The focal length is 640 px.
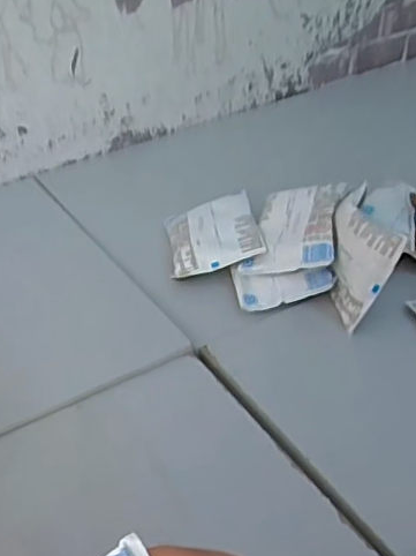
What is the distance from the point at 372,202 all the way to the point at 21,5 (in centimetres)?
45.0

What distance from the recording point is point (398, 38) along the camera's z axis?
3.667ft

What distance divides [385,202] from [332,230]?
10.4cm

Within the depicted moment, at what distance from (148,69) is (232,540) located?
64.6 centimetres

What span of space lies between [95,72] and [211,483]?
1.873 ft

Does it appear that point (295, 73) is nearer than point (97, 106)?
No

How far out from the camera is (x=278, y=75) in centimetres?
101.1

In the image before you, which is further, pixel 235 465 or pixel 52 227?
pixel 52 227

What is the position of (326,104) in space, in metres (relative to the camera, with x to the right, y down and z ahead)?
(0.189, -0.278, 1.094)

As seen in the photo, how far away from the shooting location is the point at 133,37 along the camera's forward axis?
84.4cm

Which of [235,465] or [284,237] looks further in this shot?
[284,237]

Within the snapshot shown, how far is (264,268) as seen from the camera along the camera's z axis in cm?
63.9

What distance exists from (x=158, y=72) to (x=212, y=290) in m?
0.380

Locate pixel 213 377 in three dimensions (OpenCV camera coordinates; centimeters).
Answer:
(0.5, 8.5, 54.4)

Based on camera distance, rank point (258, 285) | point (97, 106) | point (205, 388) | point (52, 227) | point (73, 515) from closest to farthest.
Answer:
point (73, 515), point (205, 388), point (258, 285), point (52, 227), point (97, 106)

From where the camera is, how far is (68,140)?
0.858 meters

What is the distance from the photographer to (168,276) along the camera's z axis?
0.675m

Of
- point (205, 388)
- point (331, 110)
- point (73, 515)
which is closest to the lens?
point (73, 515)

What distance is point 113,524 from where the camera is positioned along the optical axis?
442mm

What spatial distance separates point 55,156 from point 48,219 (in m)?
0.110

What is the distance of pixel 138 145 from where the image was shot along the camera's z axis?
928 millimetres

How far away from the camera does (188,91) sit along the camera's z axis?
36.71 inches

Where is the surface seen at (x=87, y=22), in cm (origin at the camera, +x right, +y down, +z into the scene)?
(-14.8, -30.7, 79.8)
